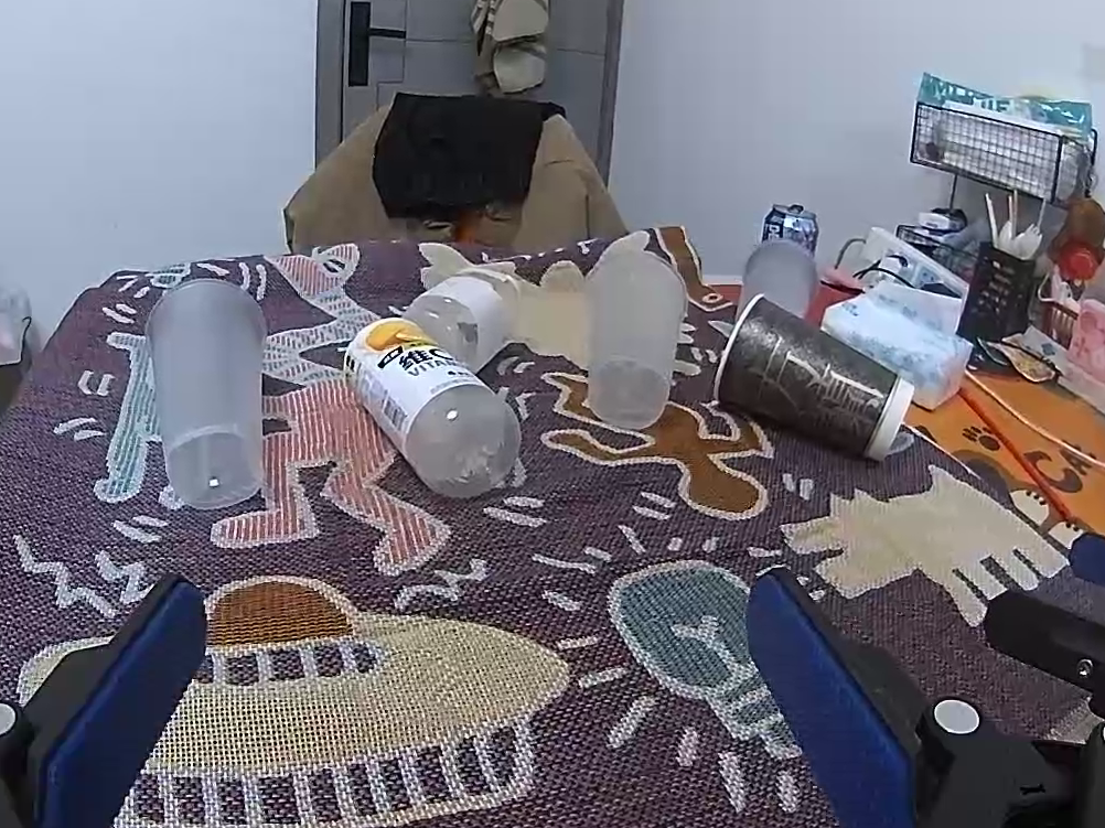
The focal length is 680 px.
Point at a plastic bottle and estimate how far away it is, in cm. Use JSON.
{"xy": [458, 434], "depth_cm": 36.5}
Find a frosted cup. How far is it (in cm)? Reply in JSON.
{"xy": [206, 331], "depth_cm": 40.6}
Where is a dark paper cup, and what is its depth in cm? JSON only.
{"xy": [782, 371], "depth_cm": 43.8}
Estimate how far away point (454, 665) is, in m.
0.274
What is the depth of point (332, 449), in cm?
42.0
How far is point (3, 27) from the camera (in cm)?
130.8
